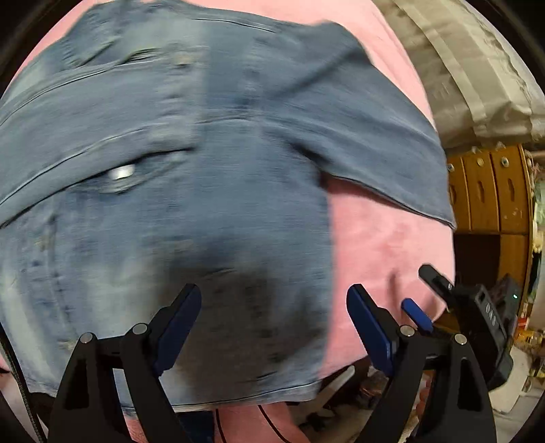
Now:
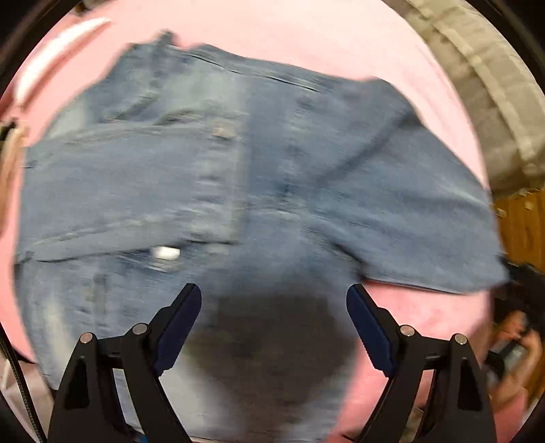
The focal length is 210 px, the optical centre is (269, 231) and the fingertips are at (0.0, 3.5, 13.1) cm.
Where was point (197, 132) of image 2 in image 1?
[159, 64]
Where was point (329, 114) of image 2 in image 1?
[284, 48]
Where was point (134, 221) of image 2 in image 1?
[94, 146]
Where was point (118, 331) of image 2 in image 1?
[72, 275]
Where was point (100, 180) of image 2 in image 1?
[60, 119]
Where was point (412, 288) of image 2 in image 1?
[375, 194]
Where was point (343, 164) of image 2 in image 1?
[299, 83]
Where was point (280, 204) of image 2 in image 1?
[241, 114]
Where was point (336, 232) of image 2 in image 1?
[296, 137]
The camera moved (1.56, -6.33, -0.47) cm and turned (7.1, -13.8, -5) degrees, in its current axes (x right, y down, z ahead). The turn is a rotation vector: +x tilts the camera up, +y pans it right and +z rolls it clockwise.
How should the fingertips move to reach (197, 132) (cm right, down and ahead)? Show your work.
Match in image 1: (159, 64)
Lens distortion: too large to triangulate
Estimated depth ≈ 19.7 cm
Right of the camera ≈ -7.8 cm
Down from the camera ≈ -10.7 cm
From the fingertips = (right, down, depth) − fingertips = (-7.8, -10.7, 19.7) − (0.0, 3.5, 13.1) = (-7.8, -14.2, 6.6) cm
Between the fingers? no
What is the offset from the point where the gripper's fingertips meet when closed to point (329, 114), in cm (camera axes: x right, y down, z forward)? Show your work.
Match in image 1: (284, 48)
Lens distortion: too large to triangulate
Estimated depth ≈ 20.1 cm
Right of the camera ≈ 6.6 cm
Down from the camera ≈ -13.0 cm
From the fingertips = (right, down, depth) − fingertips = (6.6, -13.0, 20.1) − (0.0, 3.5, 13.1) = (6.6, -16.5, 7.0) cm
Between the fingers? no
